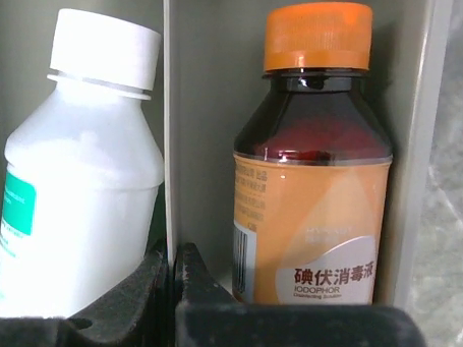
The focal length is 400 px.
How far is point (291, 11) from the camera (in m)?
0.110
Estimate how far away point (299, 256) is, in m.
0.117
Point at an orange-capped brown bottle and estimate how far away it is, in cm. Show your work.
Location: (312, 150)
Opposite edges: (234, 152), (391, 153)
Size in pixels = √((391 − 234)² + (153 − 152)²) = 157 px
Actual size ≈ 4.7 cm
Depth = focal length × actual size / size in pixels = 400 × 4.7 / 157 = 12.0 cm
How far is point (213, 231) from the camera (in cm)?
16.8
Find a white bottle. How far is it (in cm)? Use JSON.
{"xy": [84, 170], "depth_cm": 10.8}
